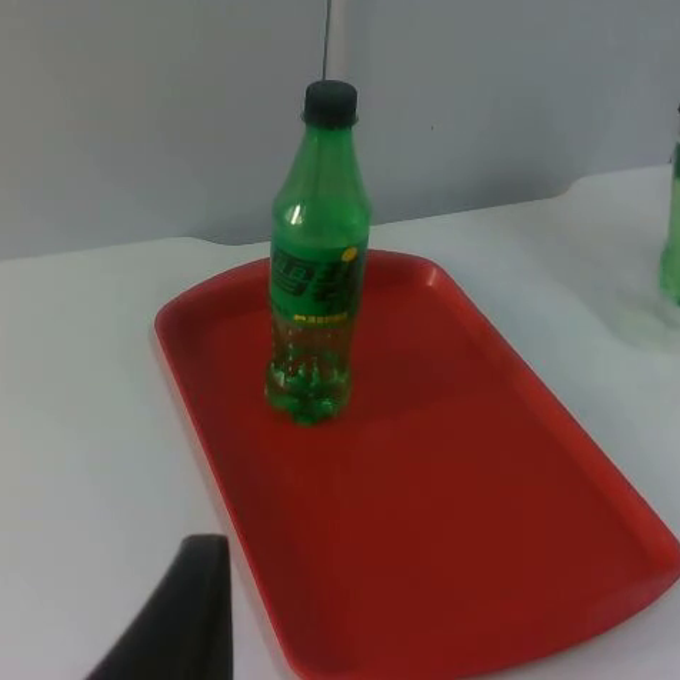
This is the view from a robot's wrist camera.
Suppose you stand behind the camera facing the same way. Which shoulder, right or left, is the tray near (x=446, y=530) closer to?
right
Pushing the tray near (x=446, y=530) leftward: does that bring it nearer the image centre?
yes
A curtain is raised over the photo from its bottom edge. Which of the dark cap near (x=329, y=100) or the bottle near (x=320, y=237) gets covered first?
the bottle
